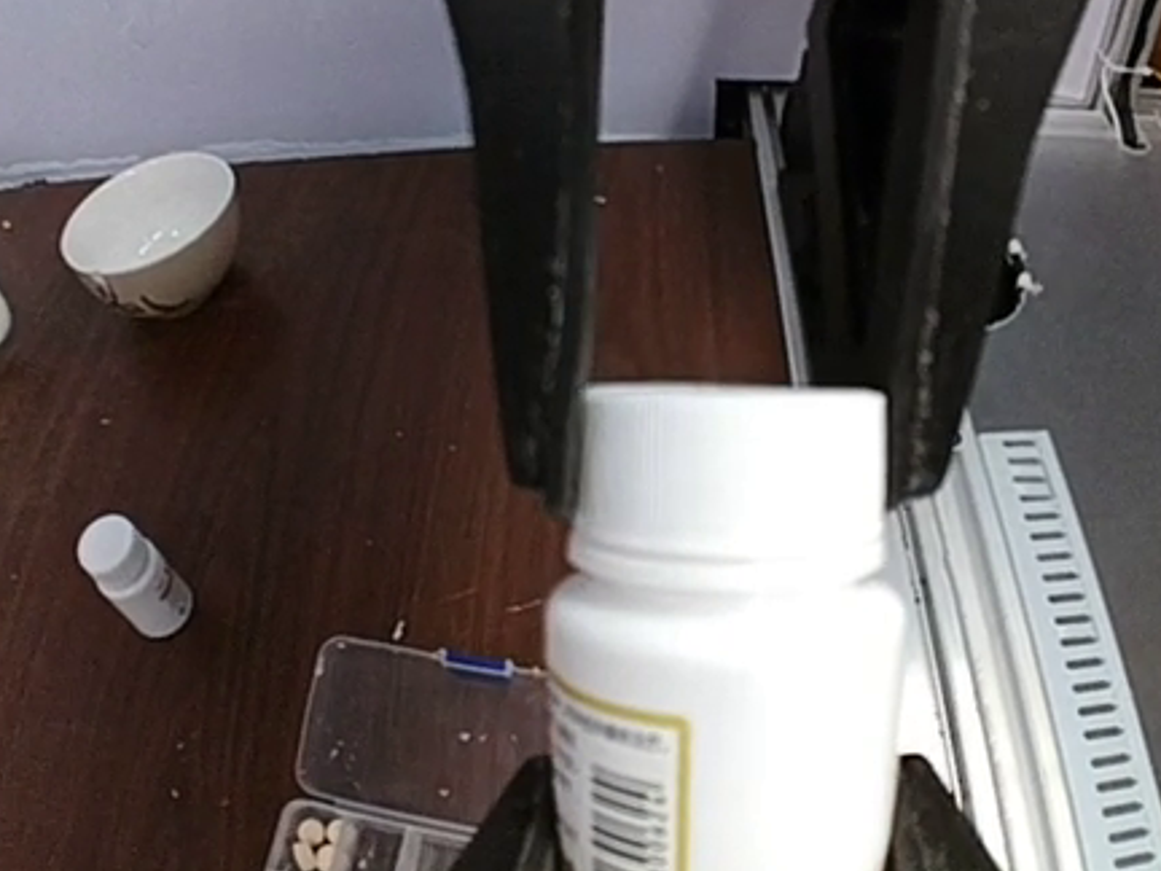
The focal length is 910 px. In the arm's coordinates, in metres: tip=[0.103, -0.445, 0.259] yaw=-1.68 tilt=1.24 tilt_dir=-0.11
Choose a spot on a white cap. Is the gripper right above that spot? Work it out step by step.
White cap: pixel (718, 487)
Spot straight below the gripper: (725, 804)
Error right in the picture ≈ -0.001 m
Error up in the picture ≈ 0.009 m
Picture right, in the arm's axes = (cos(yaw), sin(yaw)) = (cos(-1.68), sin(-1.68)) = (-0.109, -0.994)
Picture up, in the arm's axes = (-sin(yaw), cos(yaw)) = (0.994, -0.109)
Move = error right × picture right + error up × picture up = -0.001 × (-0.109, -0.994) + 0.009 × (0.994, -0.109) = (0.009, 0.000) m
Goal = tip + move = (0.103, -0.445) + (0.009, 0.000) = (0.112, -0.445) m
Length of the move = √(0.009² + 0.000²) = 0.009 m
Lined up (within 0.02 m)? 0.009 < 0.02, so yes
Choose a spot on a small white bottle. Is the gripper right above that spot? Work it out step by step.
Small white bottle: pixel (138, 582)
Spot straight below the gripper: (725, 804)
Error right in the picture ≈ -0.250 m
Error up in the picture ≈ 0.128 m
Picture right, in the arm's axes = (cos(yaw), sin(yaw)) = (cos(-1.68), sin(-1.68)) = (-0.109, -0.994)
Picture up, in the arm's axes = (-sin(yaw), cos(yaw)) = (0.994, -0.109)
Move = error right × picture right + error up × picture up = -0.250 × (-0.109, -0.994) + 0.128 × (0.994, -0.109) = (0.154, 0.235) m
Goal = tip + move = (0.103, -0.445) + (0.154, 0.235) = (0.257, -0.210) m
Length of the move = √(0.154² + 0.235²) = 0.281 m
Lined up (within 0.02 m)? 0.281 ≥ 0.02, so no
